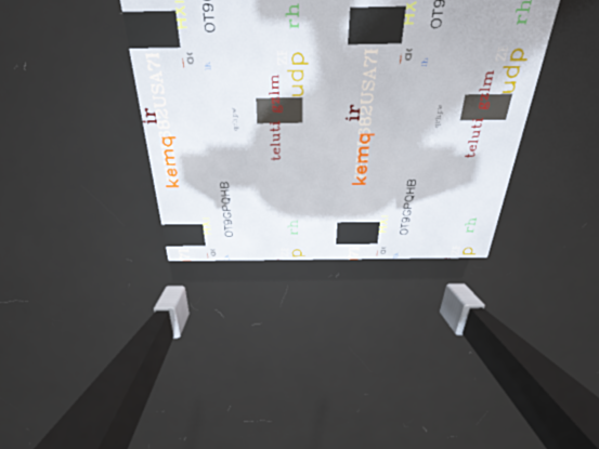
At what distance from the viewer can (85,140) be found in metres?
0.207

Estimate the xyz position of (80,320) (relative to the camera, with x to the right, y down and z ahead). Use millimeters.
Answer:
(-192, 85, 262)

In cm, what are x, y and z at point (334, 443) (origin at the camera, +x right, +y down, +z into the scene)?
(3.7, 23.8, 33.4)

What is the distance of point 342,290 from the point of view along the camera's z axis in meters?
0.261

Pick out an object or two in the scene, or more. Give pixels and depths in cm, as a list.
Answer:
- book (335,118): 19.4 cm

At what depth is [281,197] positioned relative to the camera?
21.1 centimetres

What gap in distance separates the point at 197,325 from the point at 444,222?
21.5 cm

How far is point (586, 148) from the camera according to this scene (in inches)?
8.93

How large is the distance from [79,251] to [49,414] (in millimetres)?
206

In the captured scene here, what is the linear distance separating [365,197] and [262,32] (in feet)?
0.378

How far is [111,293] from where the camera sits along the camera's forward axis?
9.95 inches

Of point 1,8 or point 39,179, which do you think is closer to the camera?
point 1,8

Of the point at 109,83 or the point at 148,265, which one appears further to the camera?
the point at 148,265

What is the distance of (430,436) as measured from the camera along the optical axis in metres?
0.335

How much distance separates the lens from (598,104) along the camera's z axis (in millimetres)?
216

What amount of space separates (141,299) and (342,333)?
177 millimetres

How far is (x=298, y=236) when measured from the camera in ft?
0.730
